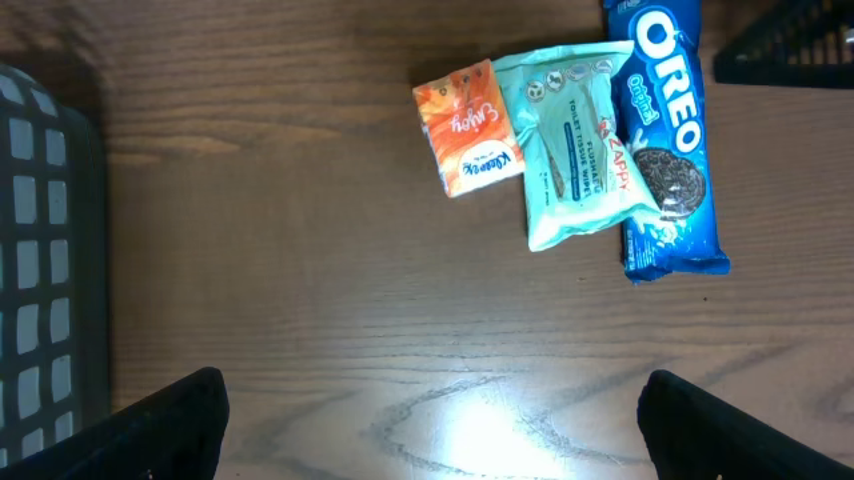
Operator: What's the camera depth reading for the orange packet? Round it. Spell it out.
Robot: Twenty-seven centimetres.
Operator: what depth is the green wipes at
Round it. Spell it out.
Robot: Twenty-six centimetres.
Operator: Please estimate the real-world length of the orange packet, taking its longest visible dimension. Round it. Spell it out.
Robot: Seven centimetres.
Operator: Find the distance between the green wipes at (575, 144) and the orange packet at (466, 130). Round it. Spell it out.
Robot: Seven centimetres.
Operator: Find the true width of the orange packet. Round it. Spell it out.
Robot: Five centimetres.
